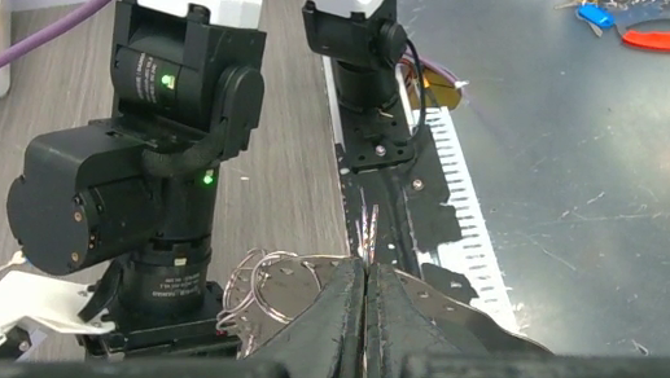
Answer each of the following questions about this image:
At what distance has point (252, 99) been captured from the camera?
1.097 feet

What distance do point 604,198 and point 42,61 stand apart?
0.686 meters

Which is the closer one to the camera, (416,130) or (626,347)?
(626,347)

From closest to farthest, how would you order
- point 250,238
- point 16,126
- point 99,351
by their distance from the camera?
point 99,351 < point 250,238 < point 16,126

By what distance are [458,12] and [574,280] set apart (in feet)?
1.277

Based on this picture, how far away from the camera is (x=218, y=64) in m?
0.314

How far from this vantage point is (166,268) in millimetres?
345

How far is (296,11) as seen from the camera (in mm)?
751

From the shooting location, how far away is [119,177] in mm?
297

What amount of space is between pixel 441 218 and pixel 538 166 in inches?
4.65

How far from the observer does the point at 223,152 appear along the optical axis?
1.075ft

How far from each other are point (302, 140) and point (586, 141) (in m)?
0.299

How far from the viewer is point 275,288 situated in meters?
0.501

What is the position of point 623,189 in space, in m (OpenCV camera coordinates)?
(0.281, 0.001, 0.525)

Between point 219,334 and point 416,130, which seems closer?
point 219,334

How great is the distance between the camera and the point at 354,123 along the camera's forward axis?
1.970 feet

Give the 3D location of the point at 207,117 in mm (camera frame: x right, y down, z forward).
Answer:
(-70, -40, 320)

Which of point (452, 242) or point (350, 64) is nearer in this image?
point (452, 242)

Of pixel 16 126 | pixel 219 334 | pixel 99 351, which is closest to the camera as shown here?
pixel 99 351

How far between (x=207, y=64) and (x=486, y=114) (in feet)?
1.233

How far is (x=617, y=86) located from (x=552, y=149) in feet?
0.410

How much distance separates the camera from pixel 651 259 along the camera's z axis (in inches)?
18.87

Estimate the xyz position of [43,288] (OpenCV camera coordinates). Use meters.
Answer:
(-0.179, 0.061, 0.355)
